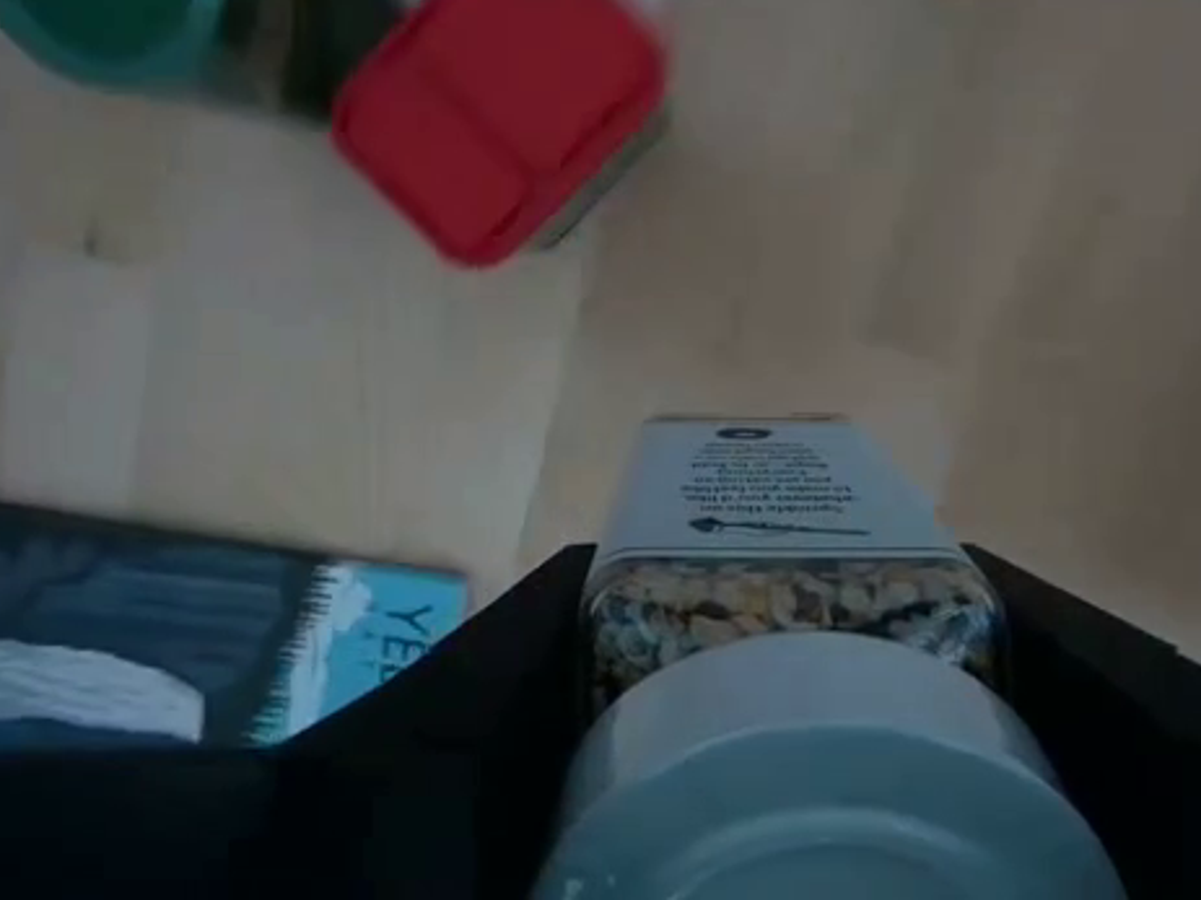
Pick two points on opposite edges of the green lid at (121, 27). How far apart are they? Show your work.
Physical size ≈ 3.7 cm
Edges: (3, 27), (216, 27)
Size in pixels = 216 - 3 = 213 px
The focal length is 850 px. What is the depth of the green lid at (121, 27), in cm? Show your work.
Distance from the camera = focal length × physical size / size in pixels = 850 × 3.7 / 213 = 14.8 cm
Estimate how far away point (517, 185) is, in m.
0.18
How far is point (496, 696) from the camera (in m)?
0.07
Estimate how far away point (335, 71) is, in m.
0.19
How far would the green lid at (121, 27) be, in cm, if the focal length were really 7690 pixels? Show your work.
Distance from the camera = focal length × physical size / size in pixels = 7690 × 3.7 / 213 = 133.6 cm
